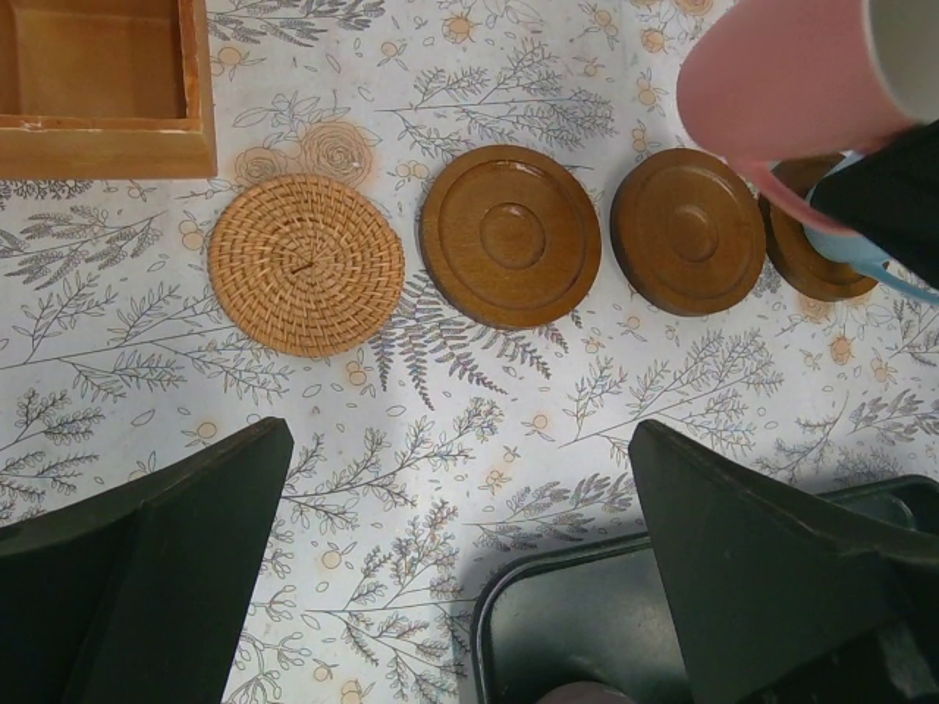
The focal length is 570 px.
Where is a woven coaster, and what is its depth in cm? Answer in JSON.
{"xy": [305, 264], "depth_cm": 29.9}
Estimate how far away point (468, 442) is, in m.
0.316
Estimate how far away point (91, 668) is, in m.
0.073
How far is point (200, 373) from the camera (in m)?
0.283
